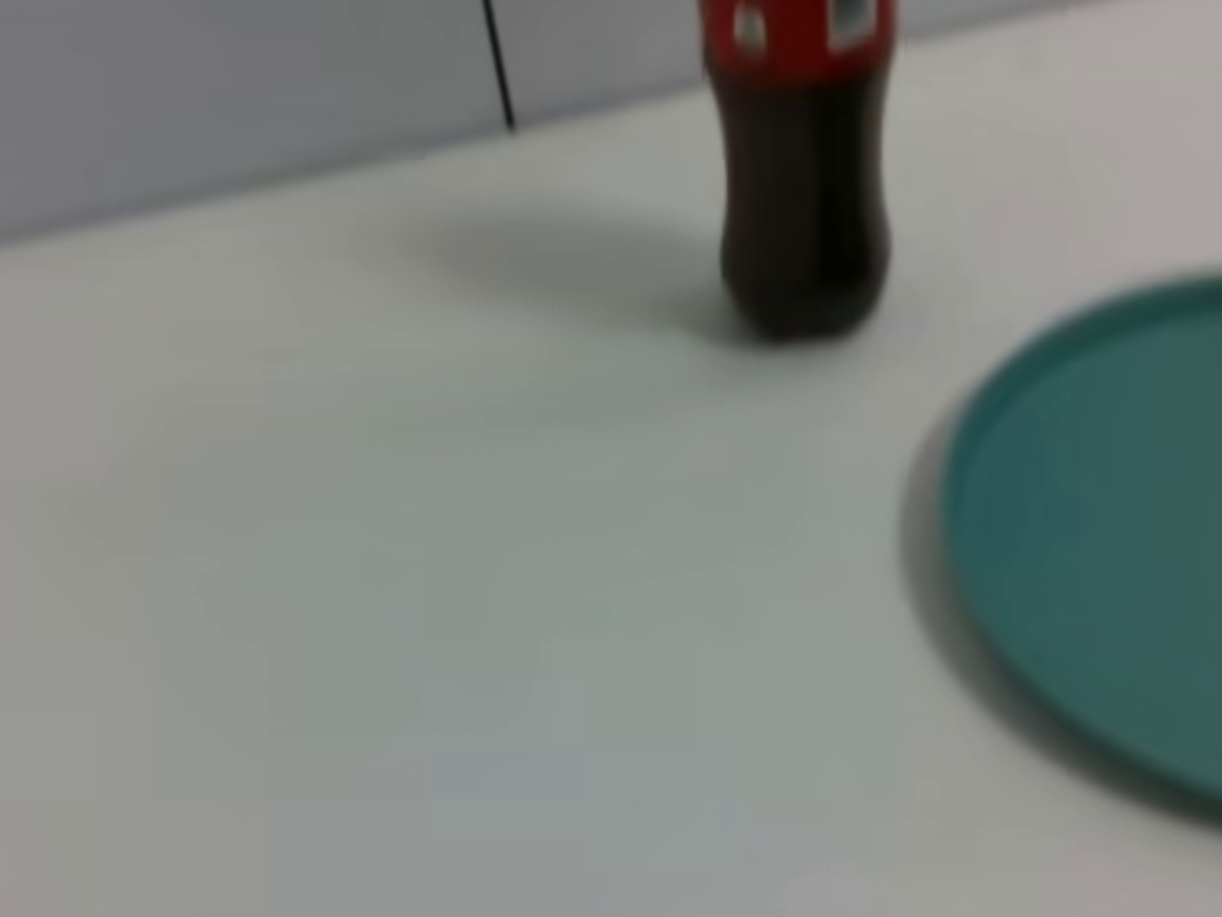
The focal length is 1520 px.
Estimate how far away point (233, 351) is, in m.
0.618
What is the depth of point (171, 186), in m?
0.677
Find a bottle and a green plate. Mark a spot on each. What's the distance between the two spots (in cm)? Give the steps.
Bottle: at (798, 68), depth ≈ 47.4 cm
Green plate: at (1165, 480), depth ≈ 48.9 cm
Difference across the image ≈ 17.4 cm
Depth difference = 48.9 - 47.4 = 1.5 cm
Distance = sqrt(difference across the image^2 + depth difference^2) = sqrt(17.4^2 + 1.5^2) = 17.5 cm
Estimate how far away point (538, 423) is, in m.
0.566
